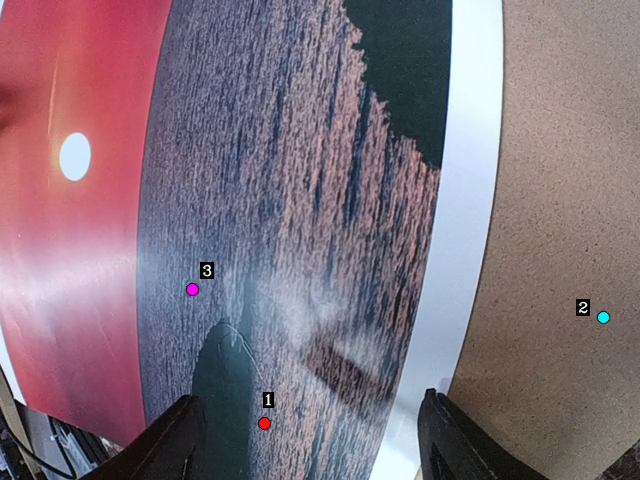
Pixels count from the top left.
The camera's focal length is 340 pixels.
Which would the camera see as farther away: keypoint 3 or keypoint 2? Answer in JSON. {"answer": "keypoint 3"}
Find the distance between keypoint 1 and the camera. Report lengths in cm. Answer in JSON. {"answer_cm": 13.0}
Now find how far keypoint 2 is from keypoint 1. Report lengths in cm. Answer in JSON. {"answer_cm": 13.0}
